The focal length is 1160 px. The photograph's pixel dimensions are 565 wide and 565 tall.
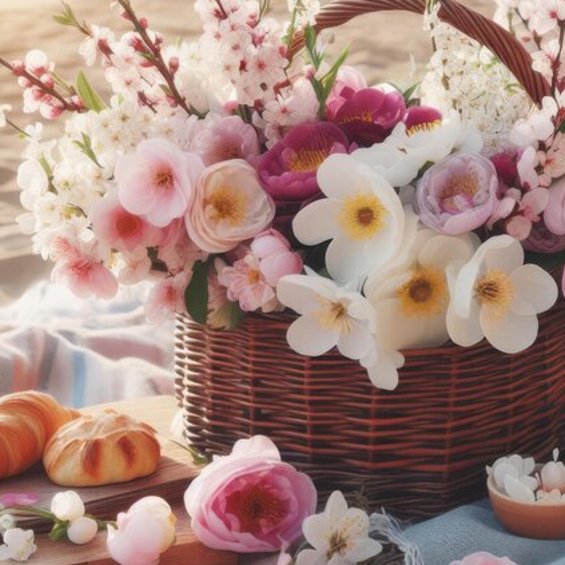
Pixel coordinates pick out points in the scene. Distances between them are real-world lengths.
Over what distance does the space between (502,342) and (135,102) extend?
0.39 meters

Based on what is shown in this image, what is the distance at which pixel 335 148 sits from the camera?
3.34 ft

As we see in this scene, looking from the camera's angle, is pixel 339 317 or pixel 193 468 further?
pixel 193 468

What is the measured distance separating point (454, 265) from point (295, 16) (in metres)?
0.28

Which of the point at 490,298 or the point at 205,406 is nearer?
the point at 490,298

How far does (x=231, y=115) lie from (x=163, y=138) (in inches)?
3.1

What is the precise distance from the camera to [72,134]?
3.40ft

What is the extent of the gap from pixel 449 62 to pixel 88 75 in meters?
3.51

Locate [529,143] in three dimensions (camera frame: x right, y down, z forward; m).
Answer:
(0.21, -0.12, 1.00)

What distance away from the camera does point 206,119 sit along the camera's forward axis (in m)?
1.05

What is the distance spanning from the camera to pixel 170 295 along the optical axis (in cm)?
105

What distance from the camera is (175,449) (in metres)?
1.19

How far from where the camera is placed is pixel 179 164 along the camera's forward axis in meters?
0.98

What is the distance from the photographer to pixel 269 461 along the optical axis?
102 centimetres

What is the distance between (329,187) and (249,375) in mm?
219

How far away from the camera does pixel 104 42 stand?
3.35 ft

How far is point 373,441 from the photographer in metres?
1.07

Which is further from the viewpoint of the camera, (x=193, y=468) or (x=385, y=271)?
(x=193, y=468)

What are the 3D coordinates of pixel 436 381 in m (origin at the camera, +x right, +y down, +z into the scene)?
(0.14, 0.09, 1.05)

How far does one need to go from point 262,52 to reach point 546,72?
266 mm

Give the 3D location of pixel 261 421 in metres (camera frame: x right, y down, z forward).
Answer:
(-0.02, 0.13, 1.12)
